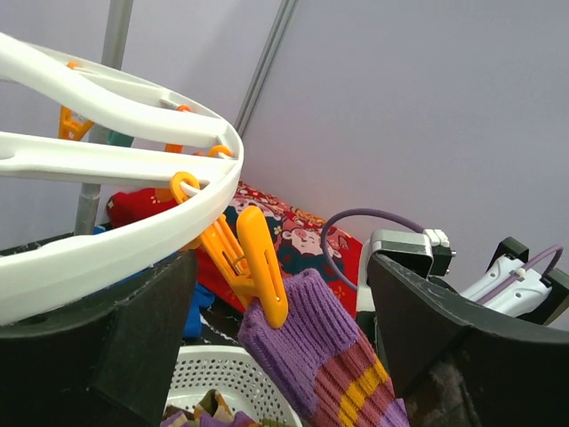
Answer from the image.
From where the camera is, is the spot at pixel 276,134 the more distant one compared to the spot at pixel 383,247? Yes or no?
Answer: Yes
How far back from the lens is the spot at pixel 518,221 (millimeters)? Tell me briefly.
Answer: 810 millimeters, roughly.
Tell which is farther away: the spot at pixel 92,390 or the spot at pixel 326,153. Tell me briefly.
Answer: The spot at pixel 326,153 is further.
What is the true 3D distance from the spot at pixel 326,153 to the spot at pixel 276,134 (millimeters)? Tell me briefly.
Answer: Around 165 millimeters, point to point.
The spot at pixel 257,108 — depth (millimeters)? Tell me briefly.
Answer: I'd say 1039 millimeters.
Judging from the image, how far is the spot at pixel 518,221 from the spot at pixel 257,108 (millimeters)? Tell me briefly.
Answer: It comes to 754 millimeters.
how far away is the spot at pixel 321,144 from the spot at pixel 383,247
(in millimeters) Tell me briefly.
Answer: That's roughly 780 millimeters.
